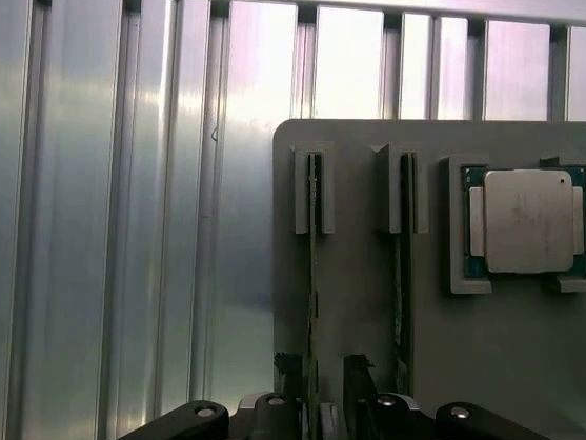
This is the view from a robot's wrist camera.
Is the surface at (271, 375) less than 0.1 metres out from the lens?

No

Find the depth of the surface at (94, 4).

About 0.186 metres

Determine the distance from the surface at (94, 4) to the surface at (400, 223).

About 0.167 metres

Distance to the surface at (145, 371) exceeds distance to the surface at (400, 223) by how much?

About 0.028 metres

